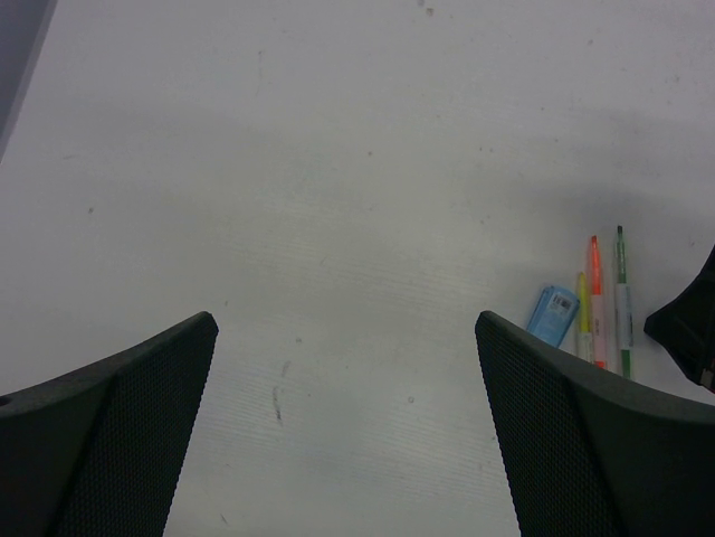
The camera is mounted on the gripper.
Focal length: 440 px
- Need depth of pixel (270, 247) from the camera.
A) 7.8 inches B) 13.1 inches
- B)
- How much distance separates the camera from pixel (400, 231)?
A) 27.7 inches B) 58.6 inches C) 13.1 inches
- C)
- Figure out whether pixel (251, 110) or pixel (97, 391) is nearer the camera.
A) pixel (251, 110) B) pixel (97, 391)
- B)
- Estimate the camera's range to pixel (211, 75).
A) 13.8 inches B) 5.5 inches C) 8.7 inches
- A)
